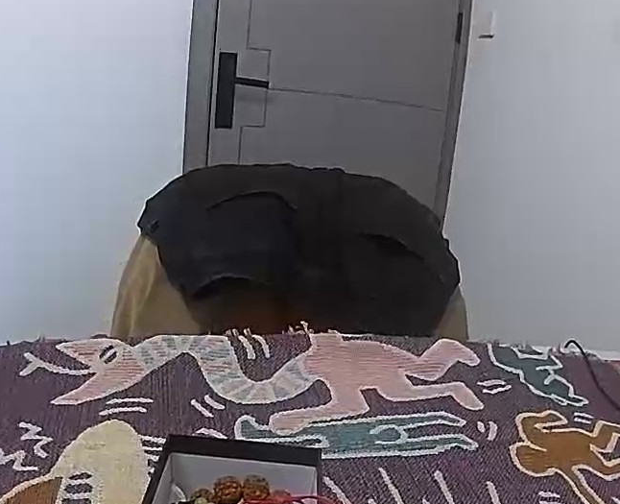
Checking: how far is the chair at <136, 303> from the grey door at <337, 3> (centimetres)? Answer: 138 cm
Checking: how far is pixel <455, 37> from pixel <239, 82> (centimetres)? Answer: 76 cm
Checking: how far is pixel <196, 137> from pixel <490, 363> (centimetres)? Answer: 134 cm
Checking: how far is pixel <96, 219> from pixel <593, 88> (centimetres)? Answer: 148 cm
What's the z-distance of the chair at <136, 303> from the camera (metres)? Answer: The camera is 0.79 m from the chair at <136, 303>.
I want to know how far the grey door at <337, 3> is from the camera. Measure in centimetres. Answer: I'd say 180 cm.
